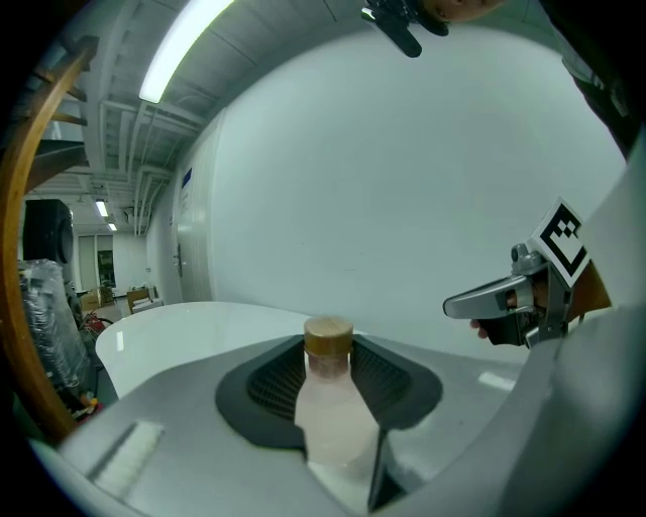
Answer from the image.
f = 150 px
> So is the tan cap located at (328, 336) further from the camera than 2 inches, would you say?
Yes
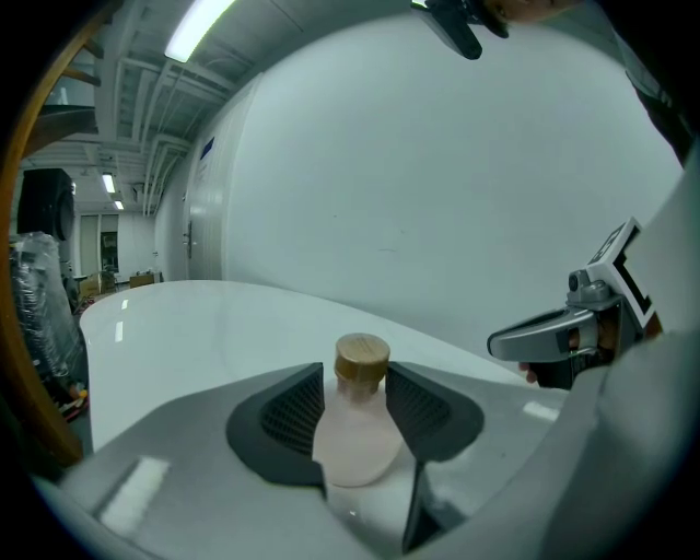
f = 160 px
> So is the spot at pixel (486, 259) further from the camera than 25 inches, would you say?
No
